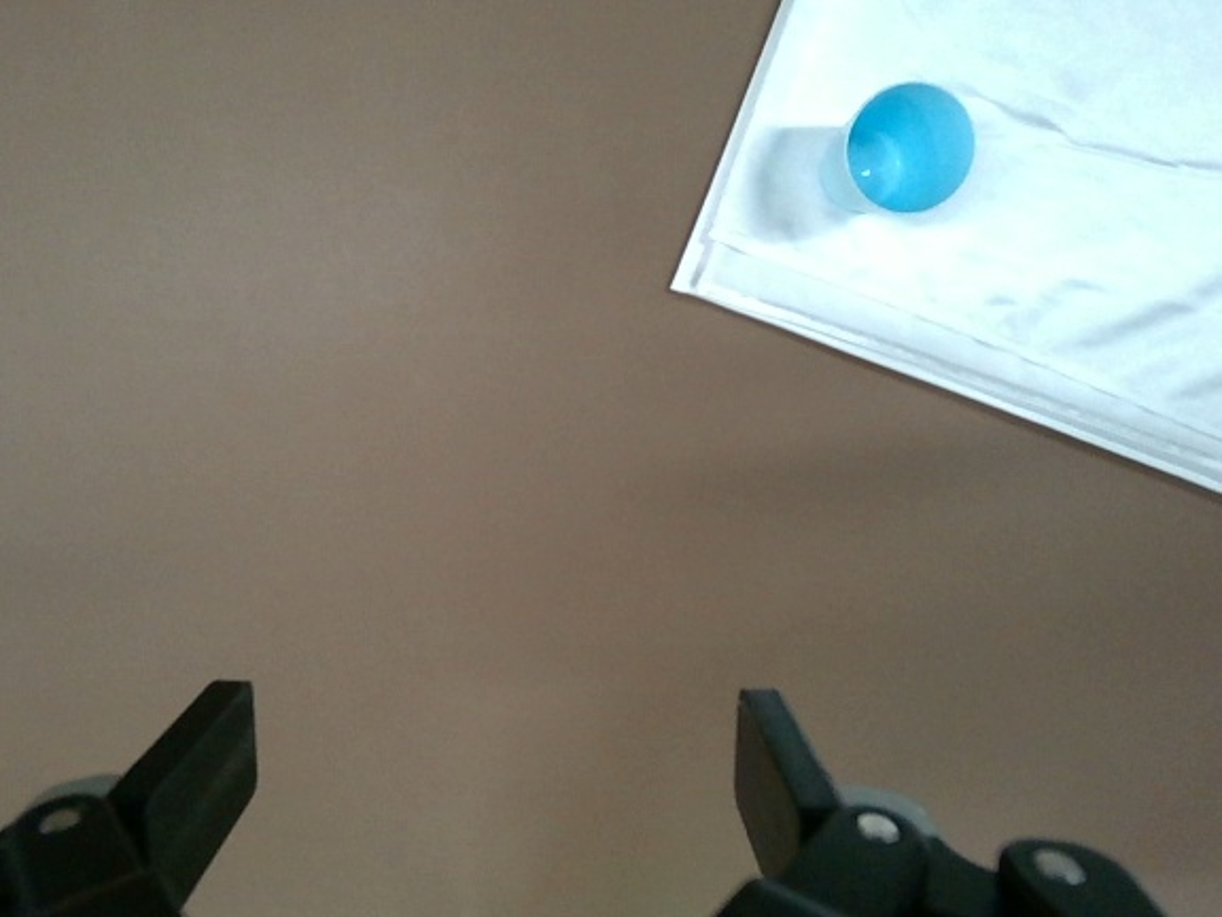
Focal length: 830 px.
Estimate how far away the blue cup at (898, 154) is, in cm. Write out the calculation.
True size ≈ 7.8 cm
Edges: (898, 85), (898, 211)
Apparent size = 211 − 85 = 126 px
Distance from the camera = focal length × true size / apparent size = 830 × 7.8 / 126 = 51.4 cm
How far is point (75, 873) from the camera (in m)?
0.09
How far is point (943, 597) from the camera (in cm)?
60.1
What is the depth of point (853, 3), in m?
0.54
